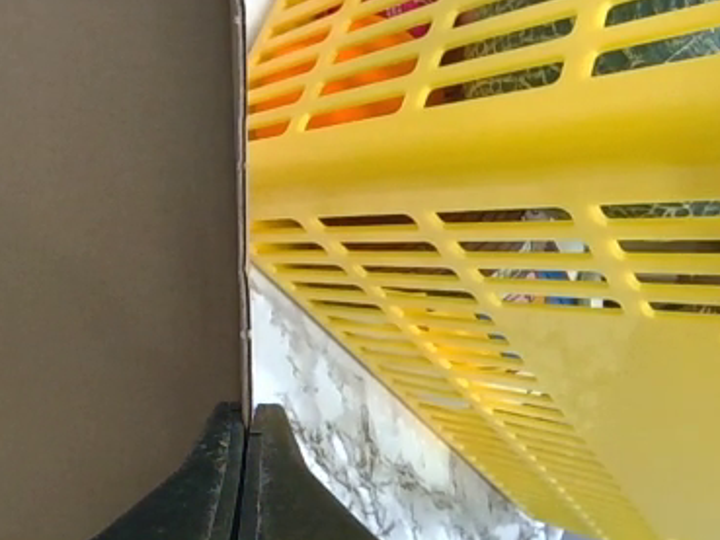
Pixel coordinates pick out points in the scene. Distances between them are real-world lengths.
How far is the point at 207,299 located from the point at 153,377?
20 mm

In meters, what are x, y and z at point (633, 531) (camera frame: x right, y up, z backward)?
(0.156, -0.151, -0.447)

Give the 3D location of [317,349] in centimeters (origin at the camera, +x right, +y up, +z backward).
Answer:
(-2.1, -3.9, -37.1)

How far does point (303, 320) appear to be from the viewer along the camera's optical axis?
363 millimetres

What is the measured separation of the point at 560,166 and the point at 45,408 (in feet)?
0.427

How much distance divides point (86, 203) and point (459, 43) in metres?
0.121

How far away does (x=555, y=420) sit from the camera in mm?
339

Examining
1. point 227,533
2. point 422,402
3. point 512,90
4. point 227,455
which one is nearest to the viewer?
point 227,533

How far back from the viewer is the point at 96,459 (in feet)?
0.524

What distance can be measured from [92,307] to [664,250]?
0.142 m

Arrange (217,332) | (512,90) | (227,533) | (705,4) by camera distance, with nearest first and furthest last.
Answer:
(227,533)
(217,332)
(705,4)
(512,90)

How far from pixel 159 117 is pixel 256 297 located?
7.31 inches

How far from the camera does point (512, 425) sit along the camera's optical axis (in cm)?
36.9

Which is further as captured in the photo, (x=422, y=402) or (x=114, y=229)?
(x=422, y=402)

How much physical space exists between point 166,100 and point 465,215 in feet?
0.340

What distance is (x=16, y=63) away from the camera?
0.527ft

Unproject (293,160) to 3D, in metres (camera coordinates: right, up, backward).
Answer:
(-0.022, 0.035, -0.249)

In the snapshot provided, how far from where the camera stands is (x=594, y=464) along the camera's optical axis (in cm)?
37.2

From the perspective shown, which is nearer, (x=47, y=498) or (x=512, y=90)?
(x=47, y=498)

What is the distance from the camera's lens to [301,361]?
14.23 inches

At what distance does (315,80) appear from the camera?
0.266 meters

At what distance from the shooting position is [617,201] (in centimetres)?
18.6

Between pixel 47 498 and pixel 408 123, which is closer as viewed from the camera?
pixel 47 498
